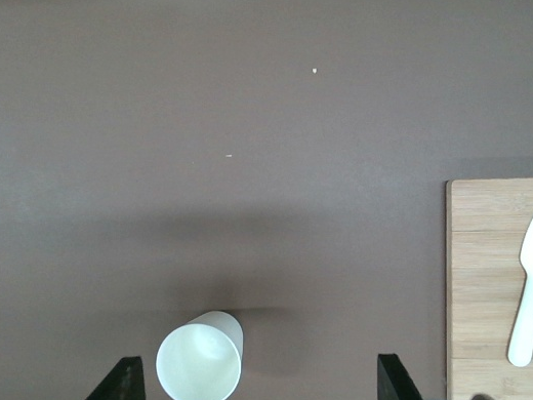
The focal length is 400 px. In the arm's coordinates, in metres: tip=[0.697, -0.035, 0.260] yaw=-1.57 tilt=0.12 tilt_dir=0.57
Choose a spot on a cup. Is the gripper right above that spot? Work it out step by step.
Cup: pixel (198, 358)
Going straight down, the gripper lands at: (289, 269)
Gap right in the picture ≈ -0.097 m
Gap up in the picture ≈ -0.092 m
Picture right, in the arm's axes = (cos(yaw), sin(yaw)) = (cos(-1.57), sin(-1.57)) = (0.001, -1.000)
Picture up, in the arm's axes = (-sin(yaw), cos(yaw)) = (1.000, 0.001)
Move = gap right × picture right + gap up × picture up = -0.097 × (0.001, -1.000) + (-0.092) × (1.000, 0.001) = (-0.092, 0.097) m
New position = tip + move = (0.697, -0.035) + (-0.092, 0.097) = (0.605, 0.062) m
Length of the move = √((-0.092)² + 0.097²) = 0.134 m
Lined up (within 0.02 m)? 0.134 ≥ 0.02, so no
